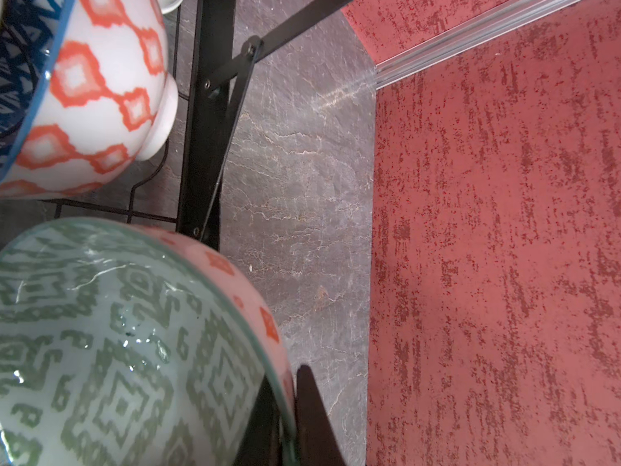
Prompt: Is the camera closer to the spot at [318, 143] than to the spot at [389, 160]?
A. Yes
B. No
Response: A

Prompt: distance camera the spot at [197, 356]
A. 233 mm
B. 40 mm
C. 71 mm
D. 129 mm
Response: D

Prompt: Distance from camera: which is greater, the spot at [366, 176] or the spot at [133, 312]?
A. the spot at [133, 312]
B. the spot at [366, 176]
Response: B

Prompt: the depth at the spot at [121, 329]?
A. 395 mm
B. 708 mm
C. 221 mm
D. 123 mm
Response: D

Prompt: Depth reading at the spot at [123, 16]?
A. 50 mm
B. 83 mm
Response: B

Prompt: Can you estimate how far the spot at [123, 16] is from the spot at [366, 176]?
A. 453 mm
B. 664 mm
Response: A

